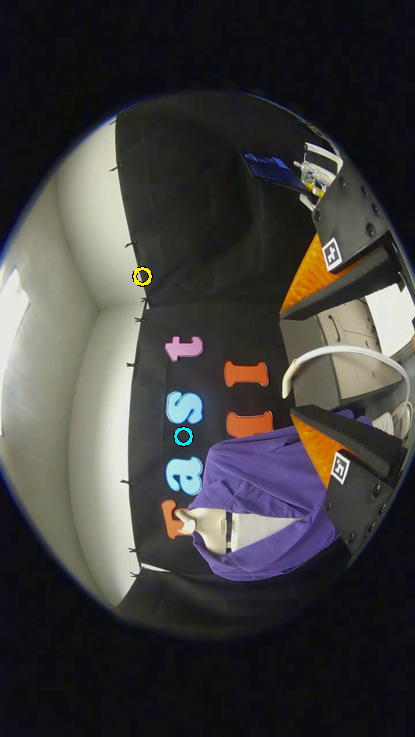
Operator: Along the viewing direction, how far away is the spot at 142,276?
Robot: Roughly 50.7 inches
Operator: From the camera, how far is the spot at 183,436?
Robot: Roughly 41.4 inches
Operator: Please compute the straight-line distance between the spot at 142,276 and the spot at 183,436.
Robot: Roughly 49.1 inches
